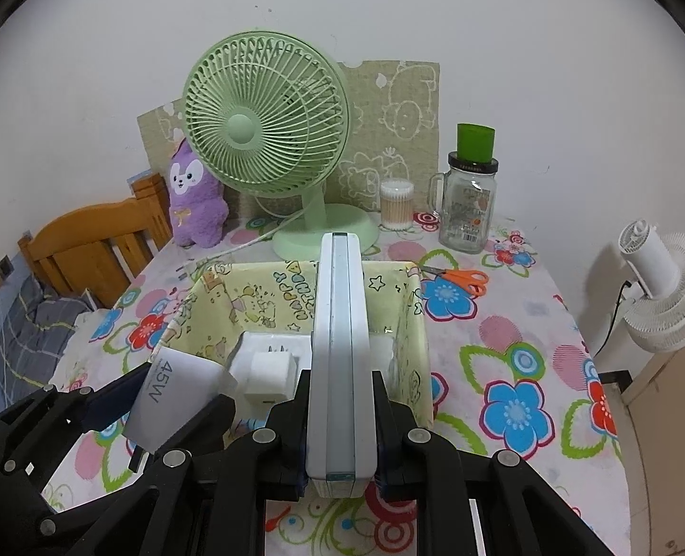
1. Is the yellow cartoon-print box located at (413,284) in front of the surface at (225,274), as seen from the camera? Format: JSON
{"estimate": true}
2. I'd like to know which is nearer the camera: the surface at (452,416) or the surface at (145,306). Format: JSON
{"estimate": "surface at (452,416)"}
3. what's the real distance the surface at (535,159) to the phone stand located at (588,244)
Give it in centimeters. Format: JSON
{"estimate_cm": null}
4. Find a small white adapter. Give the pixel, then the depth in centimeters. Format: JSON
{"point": [270, 374], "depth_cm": 24.0}
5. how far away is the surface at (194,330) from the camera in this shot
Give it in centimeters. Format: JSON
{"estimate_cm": 22.8}
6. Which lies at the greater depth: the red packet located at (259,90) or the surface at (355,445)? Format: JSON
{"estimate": null}
